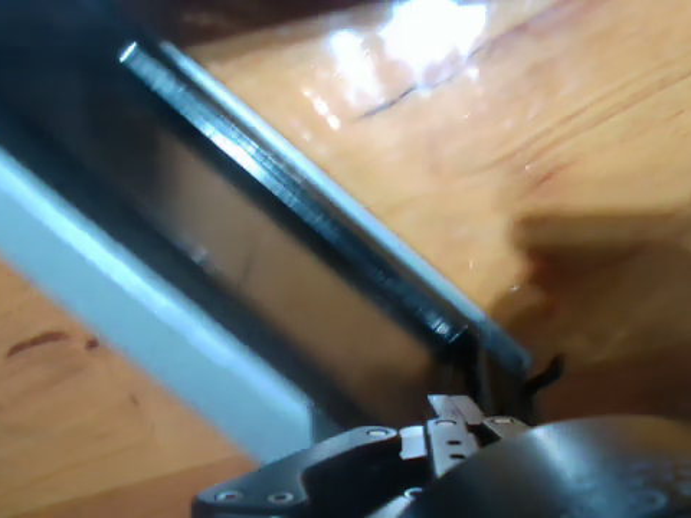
1. Which has more distance from the camera: the point at (108, 420) or the point at (482, 177)?
the point at (108, 420)
2. Distance of the point at (557, 360) from the lens?
0.46m
3. From this vantage point, how far off is the point at (359, 156)?
0.45m
4. Is the point at (366, 186) less than 0.2m away from where the picture was taken? Reply YES or NO.
NO
5. How far away from the viewer does the point at (472, 276) sit?
0.45m
